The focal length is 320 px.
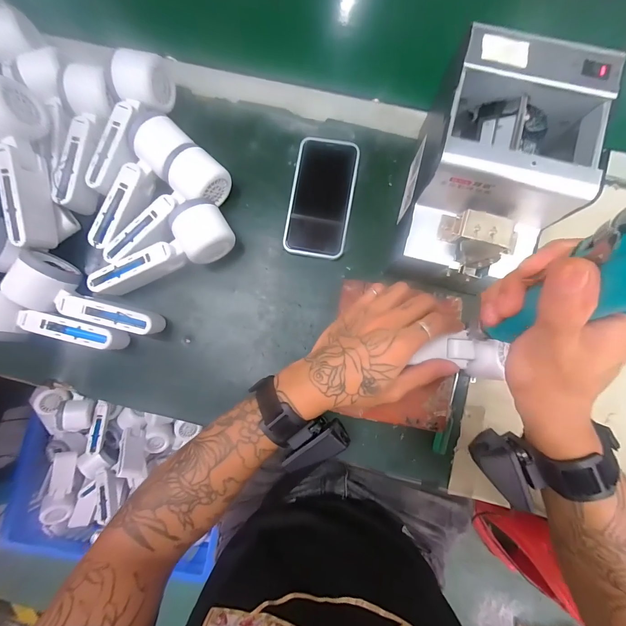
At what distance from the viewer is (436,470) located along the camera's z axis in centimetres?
35.3

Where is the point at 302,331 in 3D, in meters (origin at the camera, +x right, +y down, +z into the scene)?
(-0.012, 0.024, 0.386)

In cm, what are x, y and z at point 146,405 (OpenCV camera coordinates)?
(-20.4, 11.4, 38.5)

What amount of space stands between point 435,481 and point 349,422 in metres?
0.120

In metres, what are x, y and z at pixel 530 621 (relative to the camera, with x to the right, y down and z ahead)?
(0.658, 0.937, 0.921)

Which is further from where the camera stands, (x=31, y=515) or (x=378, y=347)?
(x=31, y=515)

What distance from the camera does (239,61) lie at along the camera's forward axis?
484mm

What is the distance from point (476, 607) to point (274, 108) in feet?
4.636

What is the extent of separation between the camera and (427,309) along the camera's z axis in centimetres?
29.3

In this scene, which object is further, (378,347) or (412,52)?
(412,52)

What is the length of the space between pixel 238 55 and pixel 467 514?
78.7 cm

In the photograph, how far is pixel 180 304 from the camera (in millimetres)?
399

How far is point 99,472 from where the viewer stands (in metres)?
0.628

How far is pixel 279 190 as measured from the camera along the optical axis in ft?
1.287

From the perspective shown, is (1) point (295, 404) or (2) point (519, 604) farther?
(2) point (519, 604)

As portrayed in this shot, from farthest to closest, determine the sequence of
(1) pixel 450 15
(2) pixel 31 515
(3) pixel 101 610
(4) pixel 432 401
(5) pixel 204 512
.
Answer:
(2) pixel 31 515, (1) pixel 450 15, (4) pixel 432 401, (5) pixel 204 512, (3) pixel 101 610

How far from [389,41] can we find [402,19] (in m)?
0.034

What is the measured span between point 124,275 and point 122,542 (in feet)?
0.845

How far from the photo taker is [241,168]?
400 mm

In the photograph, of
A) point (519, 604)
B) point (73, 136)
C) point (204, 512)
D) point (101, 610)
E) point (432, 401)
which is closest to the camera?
point (101, 610)

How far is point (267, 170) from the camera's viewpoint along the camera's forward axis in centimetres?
40.0

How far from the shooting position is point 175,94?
0.395 m

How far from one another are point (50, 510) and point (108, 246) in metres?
0.636
